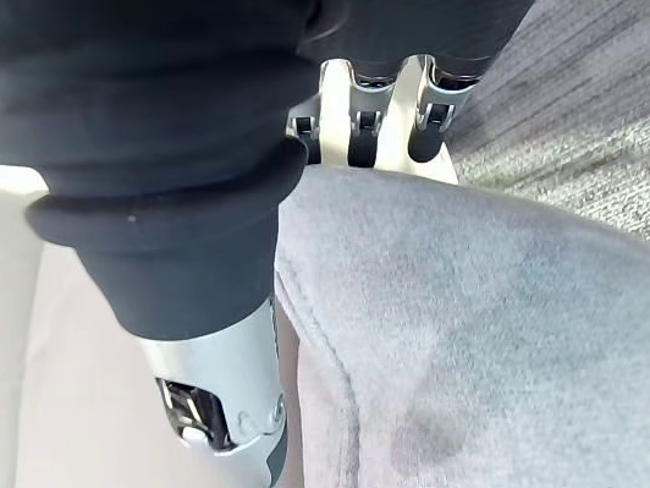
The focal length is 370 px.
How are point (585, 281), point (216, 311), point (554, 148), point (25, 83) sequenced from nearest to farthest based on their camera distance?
point (25, 83)
point (216, 311)
point (585, 281)
point (554, 148)

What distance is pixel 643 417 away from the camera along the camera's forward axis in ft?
0.23

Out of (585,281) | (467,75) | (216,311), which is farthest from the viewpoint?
(467,75)

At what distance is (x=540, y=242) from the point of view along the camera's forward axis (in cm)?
9.4

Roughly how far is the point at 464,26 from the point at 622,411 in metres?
0.08

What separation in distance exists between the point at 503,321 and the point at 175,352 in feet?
0.26

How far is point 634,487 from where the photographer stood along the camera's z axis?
6.7cm

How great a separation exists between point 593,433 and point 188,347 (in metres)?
0.08

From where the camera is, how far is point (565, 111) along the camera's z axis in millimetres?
373

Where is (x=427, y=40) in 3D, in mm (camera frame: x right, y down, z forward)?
(20, -40, 74)

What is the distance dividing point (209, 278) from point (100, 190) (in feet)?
0.07

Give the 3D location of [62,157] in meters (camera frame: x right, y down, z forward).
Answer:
(-0.034, -0.011, 0.046)

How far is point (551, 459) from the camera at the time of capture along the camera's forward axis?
0.246 ft

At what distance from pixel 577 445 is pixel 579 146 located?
368 mm

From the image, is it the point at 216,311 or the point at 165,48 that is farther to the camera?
the point at 216,311

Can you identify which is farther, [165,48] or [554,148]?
[554,148]

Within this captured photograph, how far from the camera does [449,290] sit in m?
0.10

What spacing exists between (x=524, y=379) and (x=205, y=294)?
7.4 cm

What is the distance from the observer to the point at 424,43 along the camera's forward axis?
0.248 ft

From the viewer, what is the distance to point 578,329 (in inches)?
3.29

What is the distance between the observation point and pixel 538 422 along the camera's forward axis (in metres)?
0.08

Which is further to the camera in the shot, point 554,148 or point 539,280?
point 554,148

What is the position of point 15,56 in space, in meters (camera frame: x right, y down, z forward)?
(-0.034, -0.021, 0.039)
